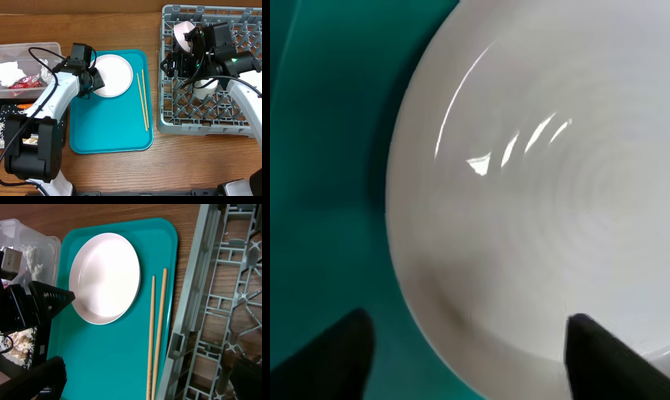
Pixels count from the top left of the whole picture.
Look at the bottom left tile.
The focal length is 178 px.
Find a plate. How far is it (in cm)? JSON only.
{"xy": [106, 277], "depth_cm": 36.7}
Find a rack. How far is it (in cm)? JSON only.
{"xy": [249, 302], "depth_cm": 24.2}
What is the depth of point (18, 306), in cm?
25.7
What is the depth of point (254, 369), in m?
0.08
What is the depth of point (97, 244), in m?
0.38
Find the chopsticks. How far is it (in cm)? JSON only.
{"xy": [159, 328], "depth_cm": 30.3}
